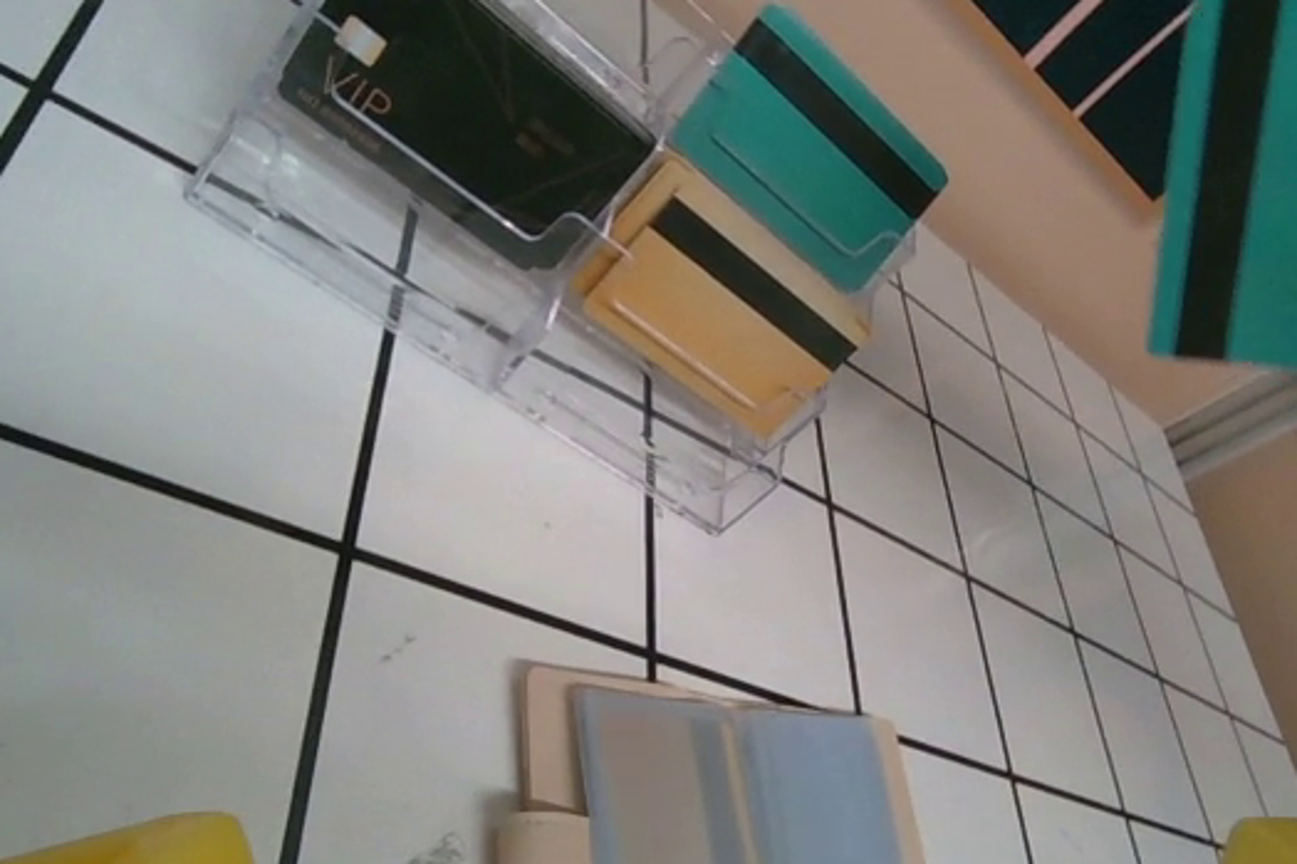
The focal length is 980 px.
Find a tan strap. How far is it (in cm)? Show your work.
Pixel: (543, 847)
Endpoints: (498, 861), (590, 861)
Size in pixels = 590 - 498 = 92 px
Real size ≈ 2.2 cm
Distance from the camera = focal length * real size / size in pixels = 980 * 2.2 / 92 = 23.4 cm
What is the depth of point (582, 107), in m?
0.282
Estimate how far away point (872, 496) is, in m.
0.448
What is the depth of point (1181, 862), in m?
0.497
